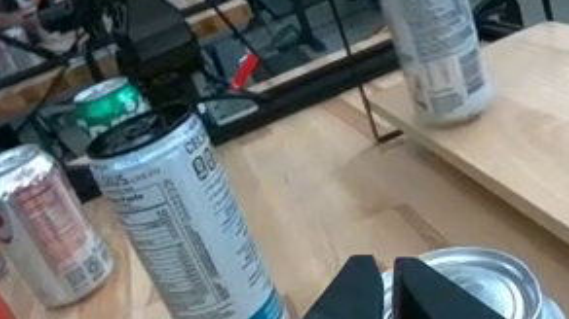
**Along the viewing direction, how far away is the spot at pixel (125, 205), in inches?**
12.0

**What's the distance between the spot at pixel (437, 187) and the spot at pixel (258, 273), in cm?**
16.1

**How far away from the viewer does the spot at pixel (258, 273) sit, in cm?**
33.7

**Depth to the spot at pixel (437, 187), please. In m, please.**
0.435

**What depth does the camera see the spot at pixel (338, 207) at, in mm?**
456

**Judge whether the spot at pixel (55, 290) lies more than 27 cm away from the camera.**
Yes

